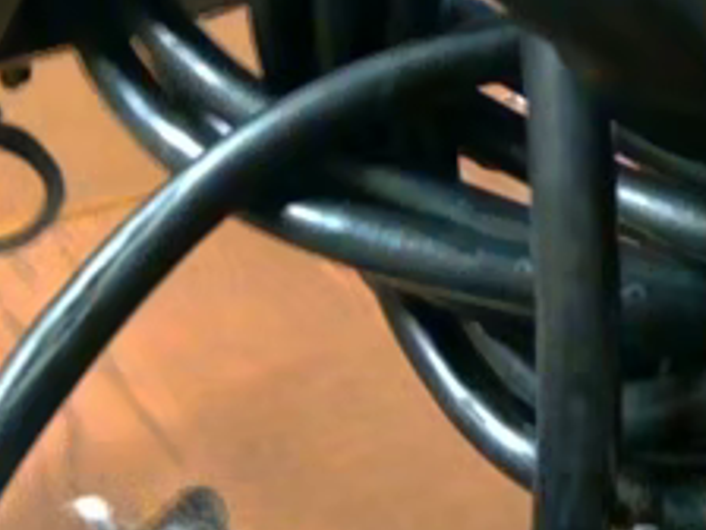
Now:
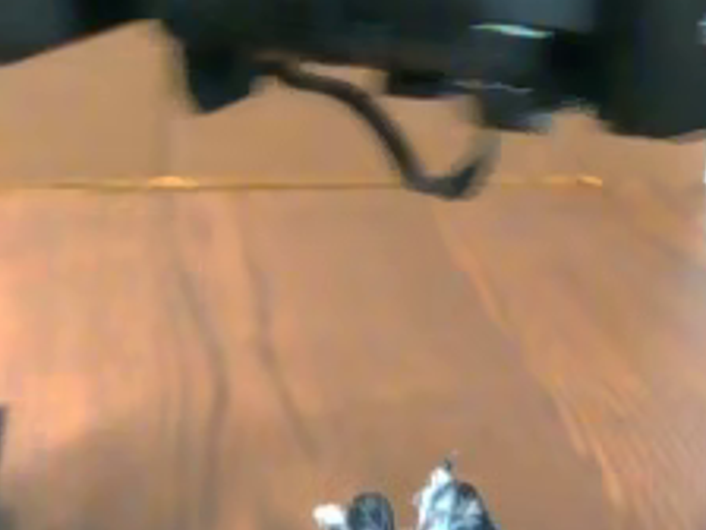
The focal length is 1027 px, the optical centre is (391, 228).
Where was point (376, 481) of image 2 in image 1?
[248, 463]
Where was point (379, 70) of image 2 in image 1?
moved
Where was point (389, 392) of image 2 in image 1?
[244, 375]
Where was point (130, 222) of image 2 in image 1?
out of view
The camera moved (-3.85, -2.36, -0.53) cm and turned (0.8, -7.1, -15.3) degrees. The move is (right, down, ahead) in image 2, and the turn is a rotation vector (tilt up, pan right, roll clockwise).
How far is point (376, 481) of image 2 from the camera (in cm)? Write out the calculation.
Same point in image 1: (248, 463)
Lens distortion: small
Without the rotation = (248, 463) rotated by (-0.8, 7.1, 15.3) degrees = (316, 446)
Disparity in x = 316 - 376 = -60 px
Pixels from centre = 316 - 391 = -75 px
Depth = (focal length × move right - pixels from centre × move ahead) / disparity = (1027 × (-3.85) - (-75) × (-0.53)) / (-60) = (-3953.95 - 39.75) / (-60) = -3993.7 / (-60) = 66.6 cm
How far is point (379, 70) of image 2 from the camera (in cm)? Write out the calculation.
Same point in image 1: it moved, so can't triangulate
Depth by eye ≈ 23.1 cm
